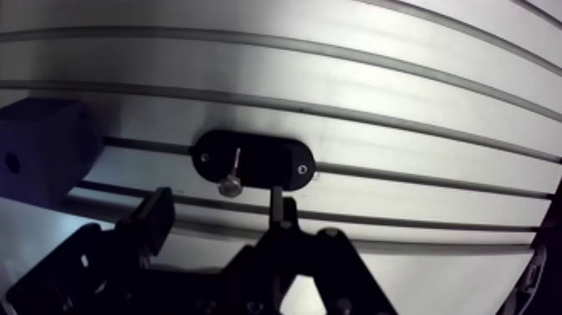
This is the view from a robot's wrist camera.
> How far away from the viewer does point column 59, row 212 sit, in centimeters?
28.2
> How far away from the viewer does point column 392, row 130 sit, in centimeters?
26.7
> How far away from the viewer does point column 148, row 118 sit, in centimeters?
25.8
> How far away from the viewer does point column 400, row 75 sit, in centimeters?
24.8
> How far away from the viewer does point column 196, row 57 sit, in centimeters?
24.0
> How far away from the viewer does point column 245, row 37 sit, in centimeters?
24.0
